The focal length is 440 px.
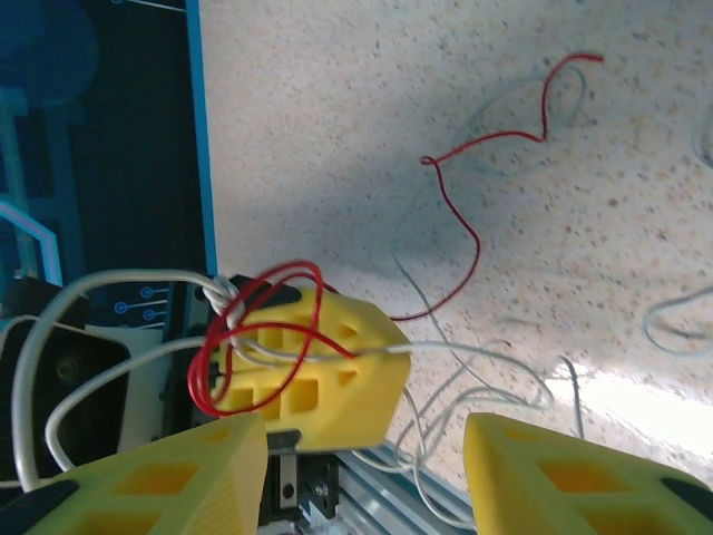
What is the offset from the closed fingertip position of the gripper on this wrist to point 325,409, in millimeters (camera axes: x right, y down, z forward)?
(-11, 5, 34)

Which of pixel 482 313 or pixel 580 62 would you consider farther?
pixel 482 313

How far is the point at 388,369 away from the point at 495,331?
0.140 meters

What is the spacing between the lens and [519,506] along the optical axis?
6.3 centimetres

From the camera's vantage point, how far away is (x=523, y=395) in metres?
0.237

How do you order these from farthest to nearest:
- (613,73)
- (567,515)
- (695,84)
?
(613,73)
(695,84)
(567,515)

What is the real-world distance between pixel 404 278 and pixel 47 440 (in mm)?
226

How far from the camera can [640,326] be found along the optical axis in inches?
7.27

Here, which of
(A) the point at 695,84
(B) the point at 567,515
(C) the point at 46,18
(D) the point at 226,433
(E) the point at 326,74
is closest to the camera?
(B) the point at 567,515

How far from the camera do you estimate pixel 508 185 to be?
0.230m

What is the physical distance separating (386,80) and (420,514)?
0.313 m

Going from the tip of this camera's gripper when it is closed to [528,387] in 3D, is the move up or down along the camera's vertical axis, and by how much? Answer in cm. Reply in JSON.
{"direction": "down", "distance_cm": 2.7}

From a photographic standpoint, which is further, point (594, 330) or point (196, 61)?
point (196, 61)

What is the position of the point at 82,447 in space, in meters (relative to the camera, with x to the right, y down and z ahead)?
(-0.082, 0.052, 0.128)

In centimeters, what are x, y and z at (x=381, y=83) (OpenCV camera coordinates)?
(1.6, -13.1, 30.2)

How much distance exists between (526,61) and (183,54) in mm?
621

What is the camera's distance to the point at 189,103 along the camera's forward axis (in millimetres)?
683

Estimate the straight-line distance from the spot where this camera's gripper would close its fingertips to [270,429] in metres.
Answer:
0.050

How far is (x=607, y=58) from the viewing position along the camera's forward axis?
0.183 metres

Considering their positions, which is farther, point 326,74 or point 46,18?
point 46,18

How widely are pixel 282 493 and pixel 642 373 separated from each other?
6.35 inches

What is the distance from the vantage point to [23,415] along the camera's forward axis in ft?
0.364

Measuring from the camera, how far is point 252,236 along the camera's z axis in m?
0.525

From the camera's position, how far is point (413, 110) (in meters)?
0.280

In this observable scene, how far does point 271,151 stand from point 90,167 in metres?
0.335

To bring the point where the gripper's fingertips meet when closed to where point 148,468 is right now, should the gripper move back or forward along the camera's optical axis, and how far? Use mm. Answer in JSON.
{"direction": "back", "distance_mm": 21}

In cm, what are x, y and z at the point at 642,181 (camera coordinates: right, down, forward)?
(11.7, -3.7, 17.8)
